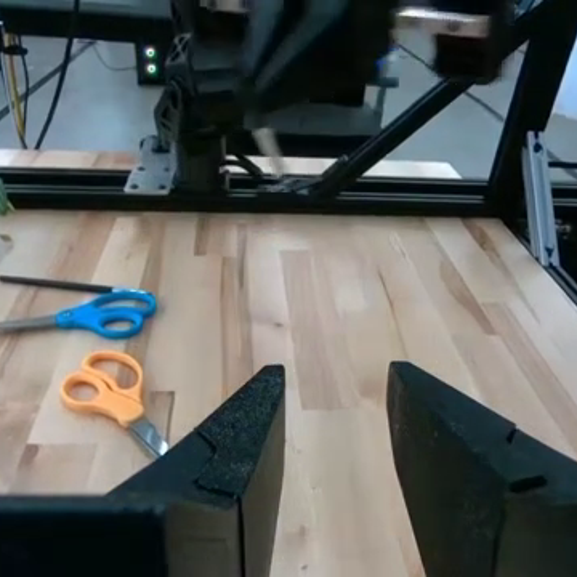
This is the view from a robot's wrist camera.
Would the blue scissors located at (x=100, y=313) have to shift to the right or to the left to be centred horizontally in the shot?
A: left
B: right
B: right
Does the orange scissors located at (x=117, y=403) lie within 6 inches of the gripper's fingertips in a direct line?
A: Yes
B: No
B: No
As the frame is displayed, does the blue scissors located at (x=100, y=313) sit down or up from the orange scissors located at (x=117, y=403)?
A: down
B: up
B: up
